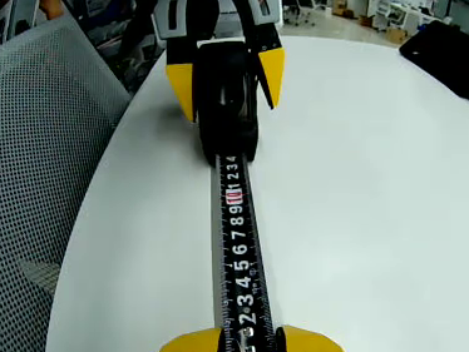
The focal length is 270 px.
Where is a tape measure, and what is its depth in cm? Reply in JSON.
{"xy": [247, 325], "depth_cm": 11.7}
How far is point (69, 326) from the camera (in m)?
0.122
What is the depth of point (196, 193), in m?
0.194
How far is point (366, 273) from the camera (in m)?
0.148
